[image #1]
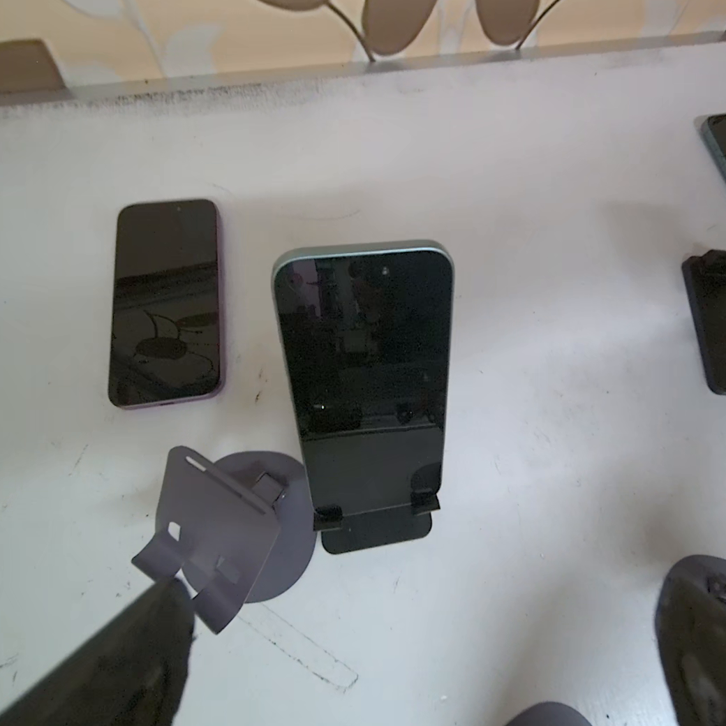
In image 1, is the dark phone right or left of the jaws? Left
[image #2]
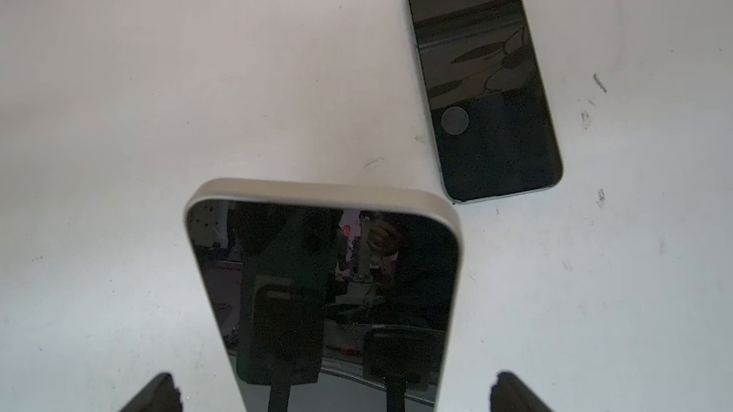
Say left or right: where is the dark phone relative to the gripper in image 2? Right
